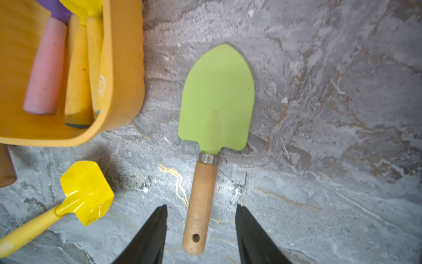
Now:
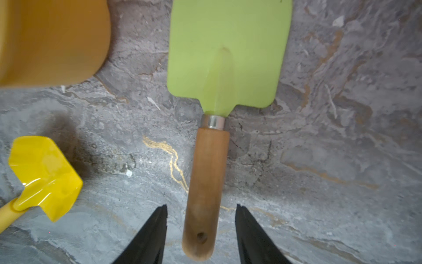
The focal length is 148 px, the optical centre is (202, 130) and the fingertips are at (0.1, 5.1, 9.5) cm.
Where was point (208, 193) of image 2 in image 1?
[202, 206]
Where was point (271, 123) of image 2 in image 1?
[246, 160]
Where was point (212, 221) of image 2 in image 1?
[204, 227]
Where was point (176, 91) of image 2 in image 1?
[183, 136]
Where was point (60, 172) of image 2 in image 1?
[96, 186]
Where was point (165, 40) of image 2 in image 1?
[178, 103]
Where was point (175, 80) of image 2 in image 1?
[183, 129]
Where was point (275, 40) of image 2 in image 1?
[245, 110]
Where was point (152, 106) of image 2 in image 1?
[166, 143]
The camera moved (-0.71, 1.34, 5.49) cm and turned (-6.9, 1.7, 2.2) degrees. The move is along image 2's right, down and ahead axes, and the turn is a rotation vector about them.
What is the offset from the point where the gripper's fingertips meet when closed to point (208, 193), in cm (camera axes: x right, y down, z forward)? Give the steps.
In image 1: (202, 206)
Lens distortion: small
Without the rotation = (202, 206) rotated by (6.9, -1.7, -2.2) degrees = (200, 185)
Disparity in x = 200 - 208 = -8 px, too small to triangulate
Depth ~ 9.7 cm
Right of the camera ~ 0.4 cm
Down from the camera ~ 3.9 cm
Offset = (right, down, depth) - fingertips = (0.4, 3.9, 9.7) - (0.1, 5.1, 9.5) = (0.3, -1.2, 0.2) cm
Between the fingers? maybe
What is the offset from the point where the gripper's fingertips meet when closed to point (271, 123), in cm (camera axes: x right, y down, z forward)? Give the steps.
In image 1: (246, 160)
Lens distortion: small
Without the rotation = (246, 160) rotated by (6.9, -1.7, -2.2) degrees = (241, 140)
Disparity in x = 241 - 271 = -30 px
Pixels from centre = 241 - 202 = 39 px
Depth = (focal length * move right - pixels from centre * move ahead) / disparity = (148 * (-0.71) - 39 * 5.49) / (-30) = (-105.08 - 214.11) / (-30) = -319.19 / (-30) = 10.6 cm
Right of the camera = (x - centre x) * depth / focal length = (271 - 202) * 10.6 / 148 = 4.9 cm
Down from the camera = (y - centre y) * depth / focal length = (123 - 130) * 10.6 / 148 = -0.5 cm
Offset = (right, down, depth) - fingertips = (4.9, -0.5, 10.6) - (0.1, 5.1, 9.5) = (4.8, -5.6, 1.1) cm
Between the fingers? no
